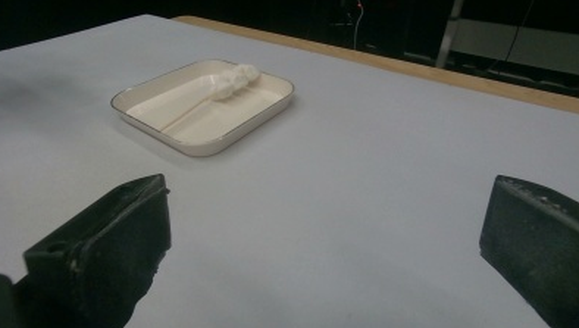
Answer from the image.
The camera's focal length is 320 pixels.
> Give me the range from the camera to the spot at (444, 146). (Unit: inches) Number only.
11.3
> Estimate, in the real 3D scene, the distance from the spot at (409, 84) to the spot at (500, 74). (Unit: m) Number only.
1.540
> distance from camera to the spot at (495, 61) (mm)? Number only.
1498
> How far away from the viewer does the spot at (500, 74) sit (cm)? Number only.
158.1
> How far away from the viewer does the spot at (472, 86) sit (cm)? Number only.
40.5
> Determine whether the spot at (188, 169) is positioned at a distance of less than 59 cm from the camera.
Yep
